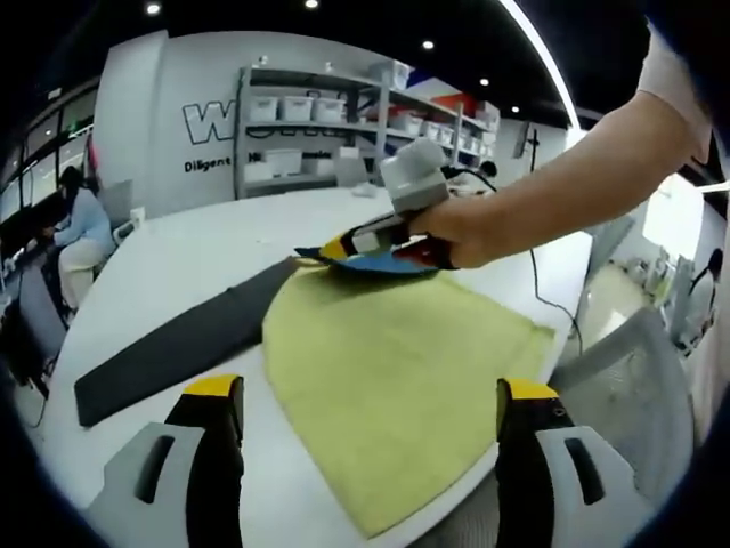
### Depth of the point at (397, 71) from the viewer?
It's roughly 2.17 m from the lens.

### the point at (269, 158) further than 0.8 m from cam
Yes

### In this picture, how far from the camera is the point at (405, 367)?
It's roughly 0.25 m from the lens.

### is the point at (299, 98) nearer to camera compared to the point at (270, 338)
No

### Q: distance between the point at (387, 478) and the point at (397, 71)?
Estimated: 3.32 m.

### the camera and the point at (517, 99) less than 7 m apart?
Yes

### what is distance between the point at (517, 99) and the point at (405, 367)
About 6.22 m.

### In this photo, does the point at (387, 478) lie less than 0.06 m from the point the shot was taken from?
No

